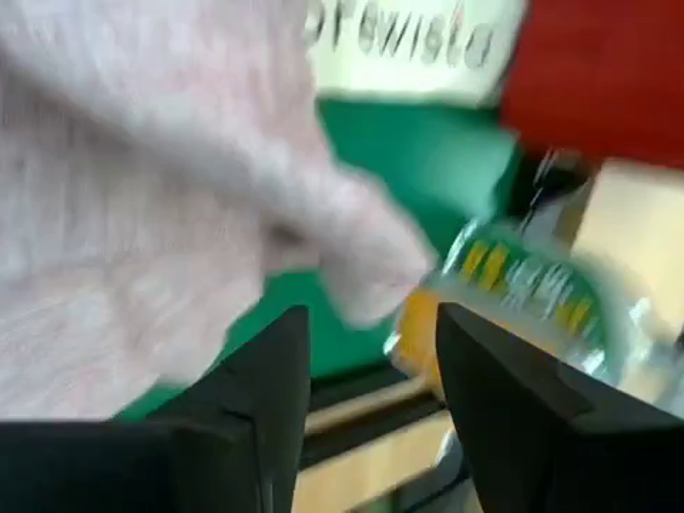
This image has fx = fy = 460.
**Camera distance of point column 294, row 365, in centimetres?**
Around 8.8 centimetres

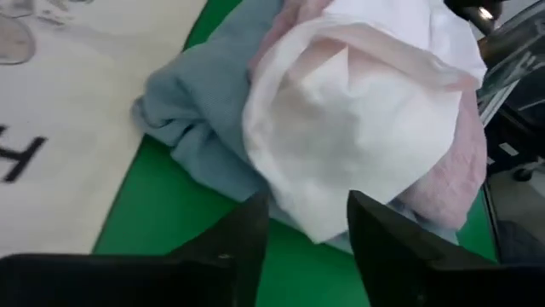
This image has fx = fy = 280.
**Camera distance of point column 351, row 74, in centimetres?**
Around 15.1 centimetres

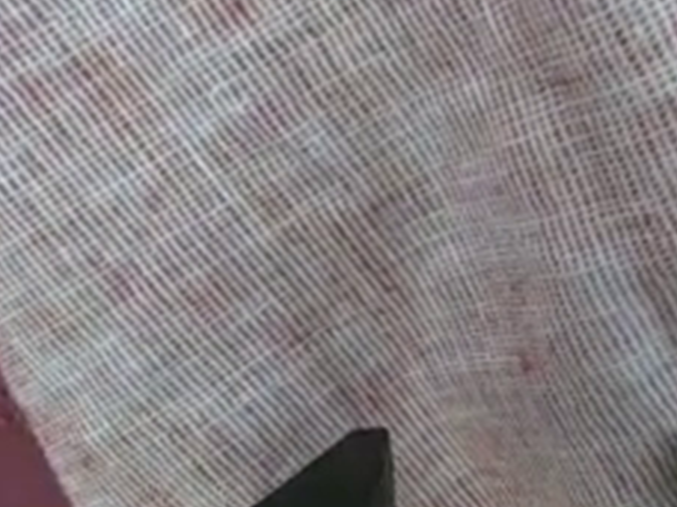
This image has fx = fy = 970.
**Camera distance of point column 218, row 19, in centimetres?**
Around 9.9 centimetres

